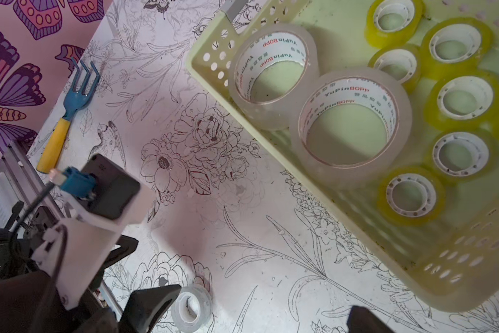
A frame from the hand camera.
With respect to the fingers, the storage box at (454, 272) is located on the right.
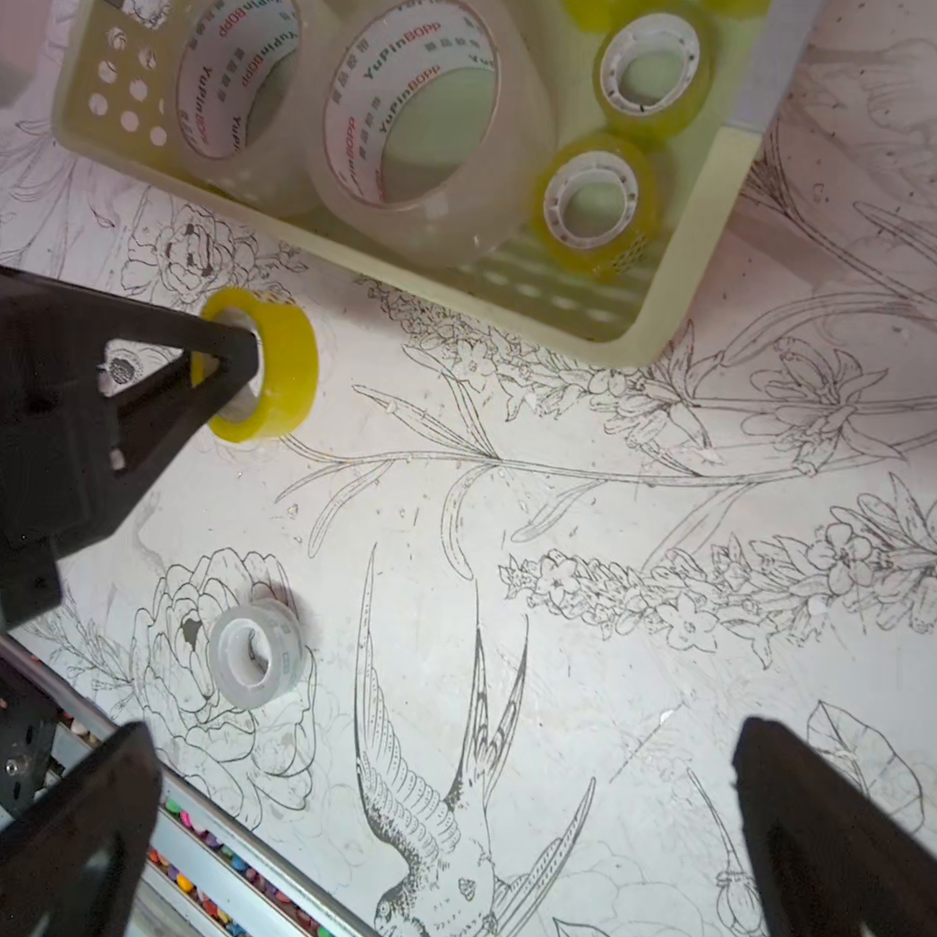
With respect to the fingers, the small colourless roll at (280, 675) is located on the left.
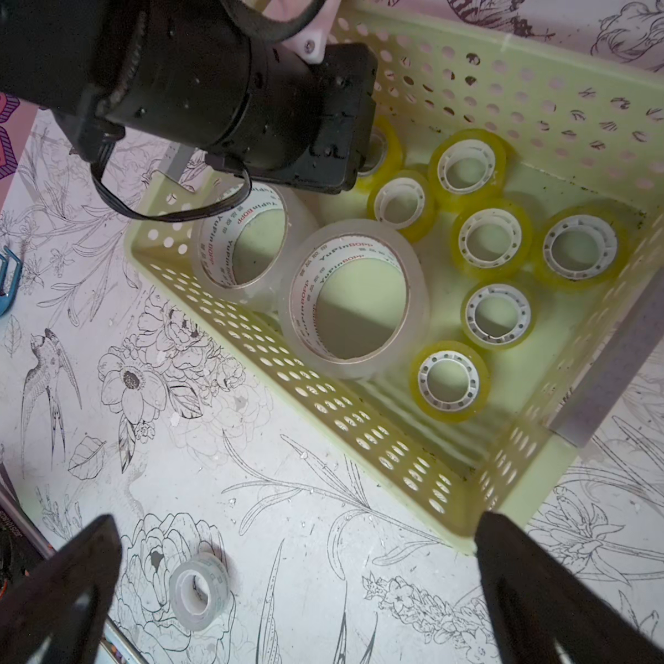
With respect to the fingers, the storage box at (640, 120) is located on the right.
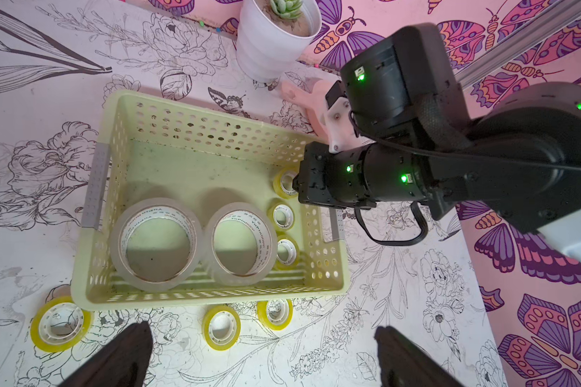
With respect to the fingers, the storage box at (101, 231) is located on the left.
